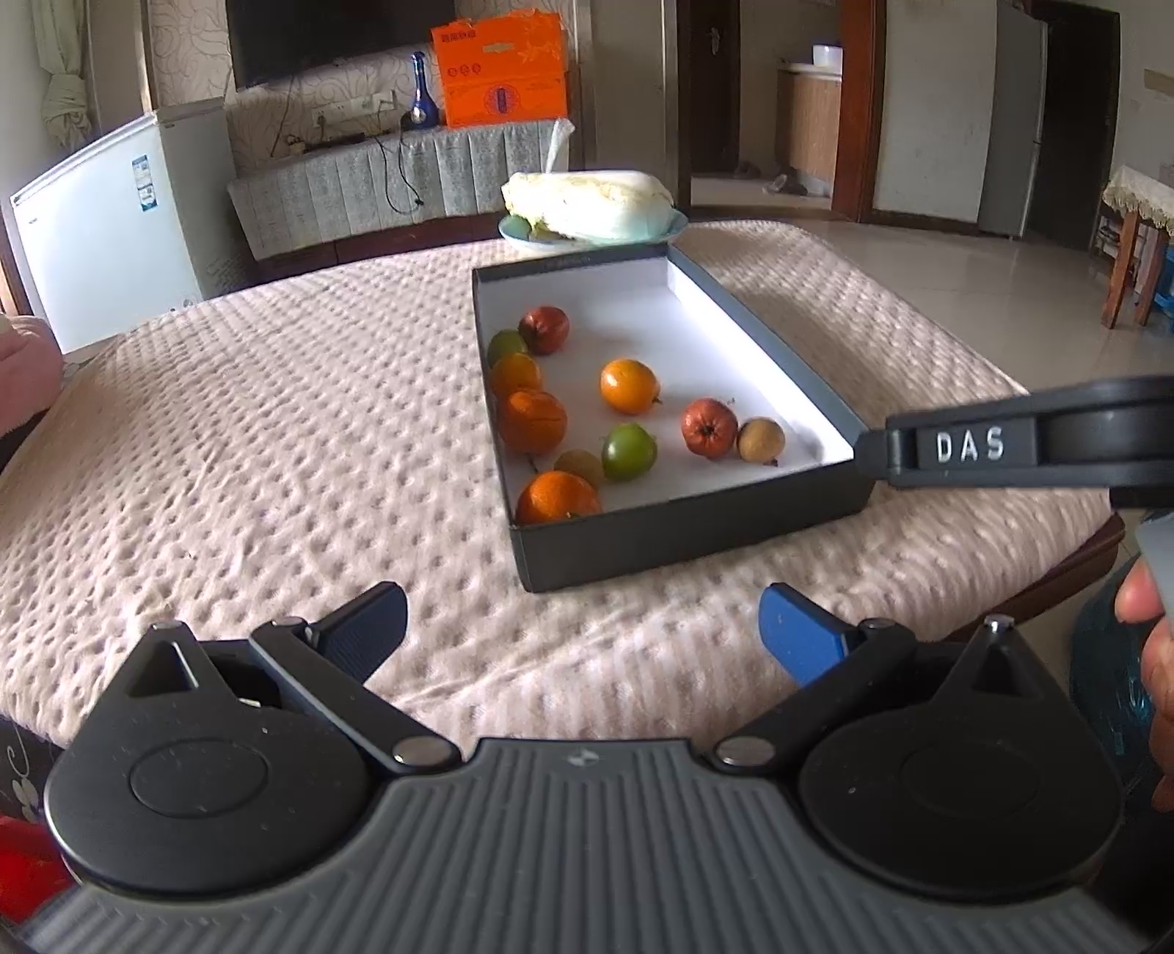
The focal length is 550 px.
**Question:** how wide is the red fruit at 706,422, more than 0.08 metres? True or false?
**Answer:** false

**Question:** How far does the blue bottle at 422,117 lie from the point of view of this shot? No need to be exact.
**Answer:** 1.7 metres

